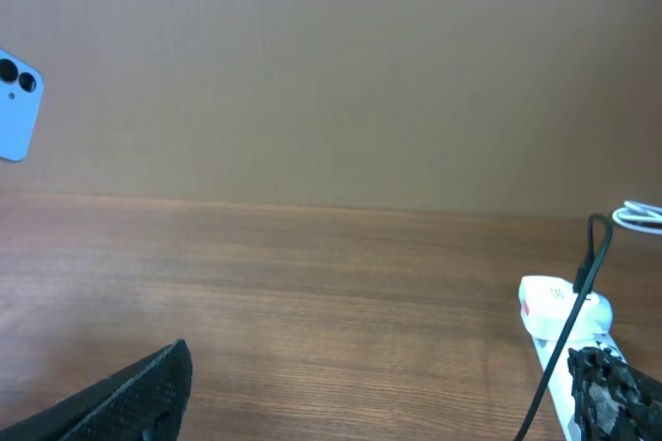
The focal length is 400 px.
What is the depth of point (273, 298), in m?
0.426
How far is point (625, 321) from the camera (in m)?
0.406
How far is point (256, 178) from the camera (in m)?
0.644
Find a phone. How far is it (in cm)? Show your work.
Pixel: (17, 79)
Edge pixels: (19, 60), (19, 159)
Apparent size = 159 - 60 = 99 px
True size ≈ 6.7 cm
Distance = focal length × true size / apparent size = 400 × 6.7 / 99 = 27.1 cm
